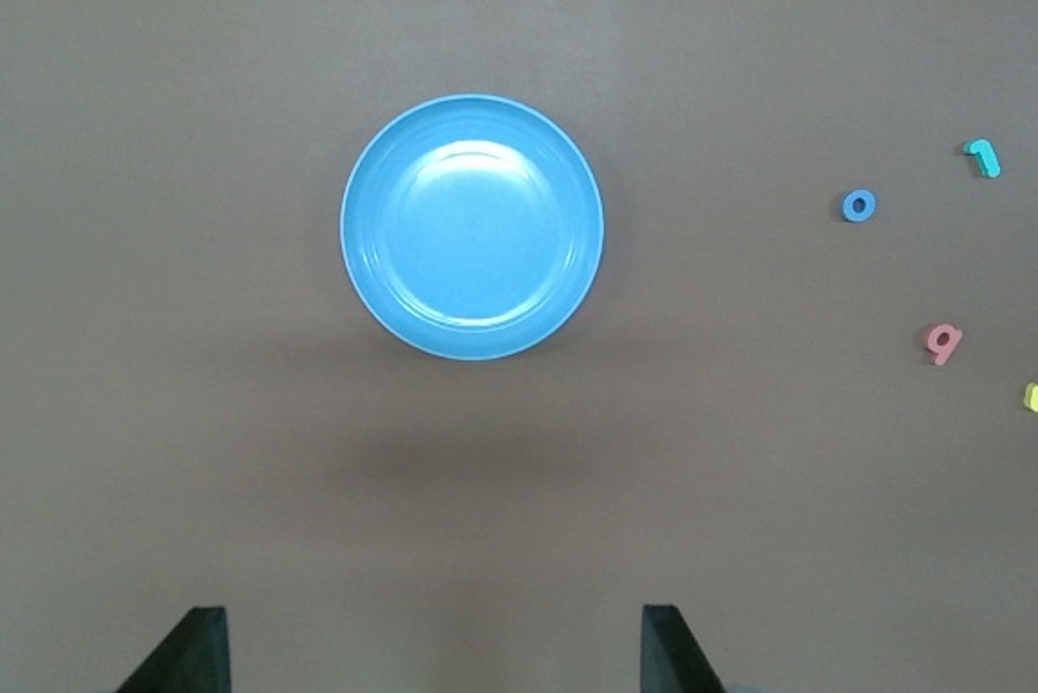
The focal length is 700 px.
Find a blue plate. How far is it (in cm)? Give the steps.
Pixel: (472, 212)
Edges: (379, 134), (565, 321)
Apparent size = sqrt((565 - 379)**2 + (321 - 134)**2) = 264 px
True size ~ 19.8 cm
Distance from the camera = focal length * true size / apparent size = 700 * 19.8 / 264 = 52.5 cm
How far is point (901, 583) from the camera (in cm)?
62.6
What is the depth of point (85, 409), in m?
0.58
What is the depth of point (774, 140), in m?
0.54
